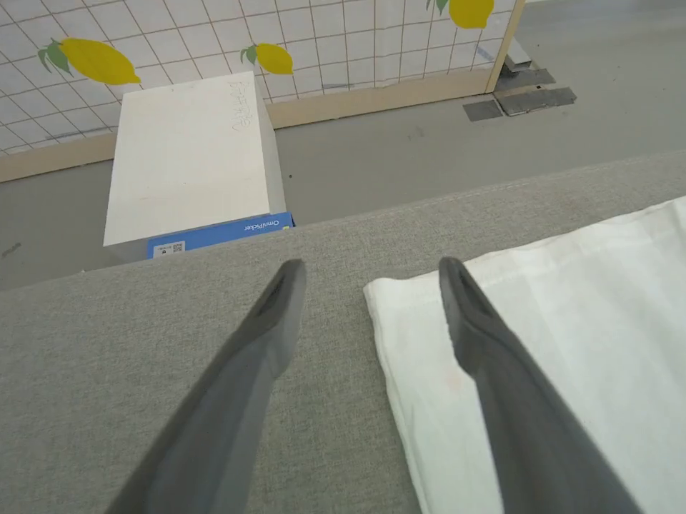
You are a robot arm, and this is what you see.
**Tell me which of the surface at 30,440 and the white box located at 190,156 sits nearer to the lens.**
The surface at 30,440.

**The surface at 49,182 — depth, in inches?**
Around 28.1in.

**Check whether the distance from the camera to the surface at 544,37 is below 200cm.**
Yes.

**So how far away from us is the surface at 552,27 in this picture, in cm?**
Around 81.4cm.

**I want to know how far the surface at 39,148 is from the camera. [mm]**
Around 658mm.

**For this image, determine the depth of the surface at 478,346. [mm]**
Around 82mm.

